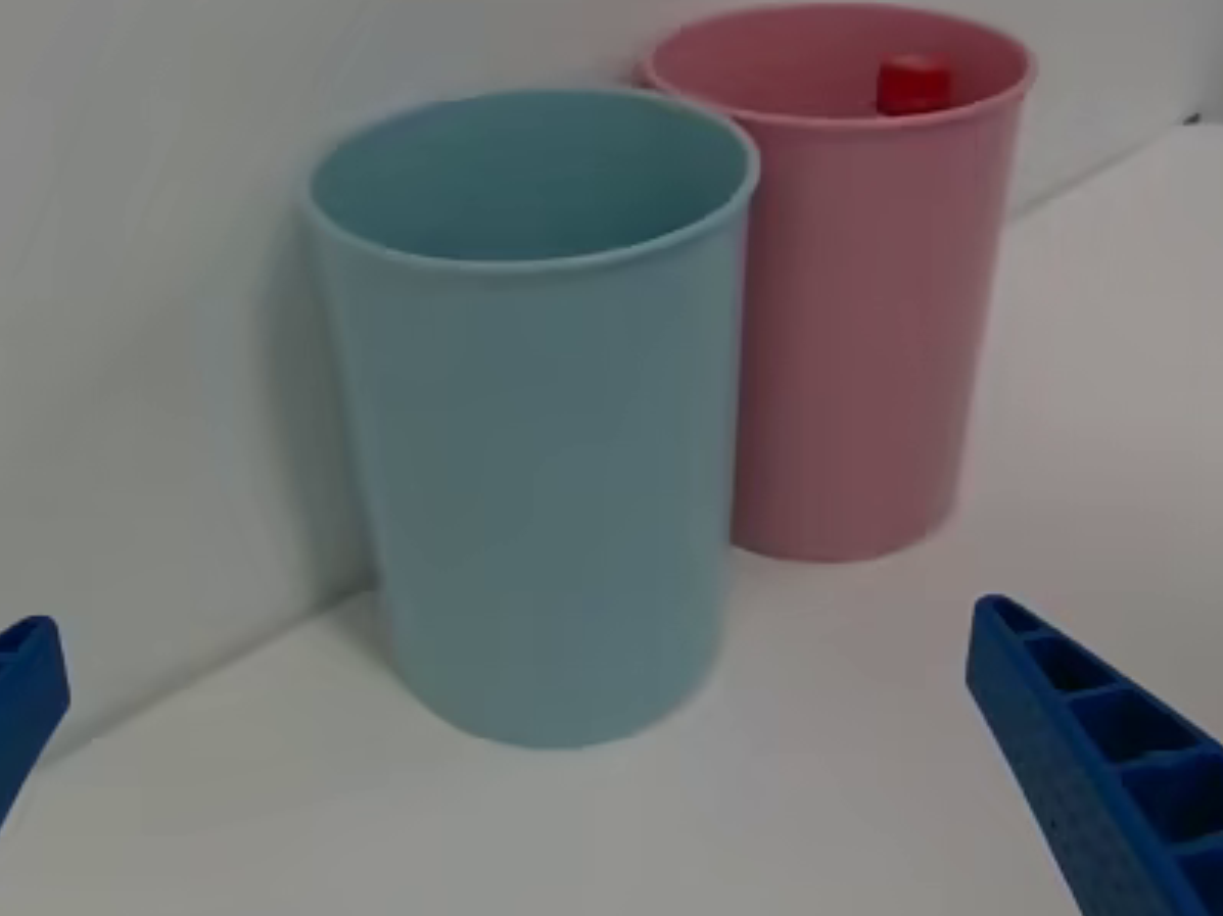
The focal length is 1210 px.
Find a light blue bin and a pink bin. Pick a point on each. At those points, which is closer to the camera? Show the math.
Light blue bin: at (541, 353), depth: about 38.9 cm
Pink bin: at (868, 268), depth: about 48.6 cm
Comparison: 38.9 < 48.6
Answer: light blue bin
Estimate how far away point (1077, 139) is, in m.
0.872
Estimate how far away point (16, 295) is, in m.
0.419
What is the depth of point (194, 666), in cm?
52.3
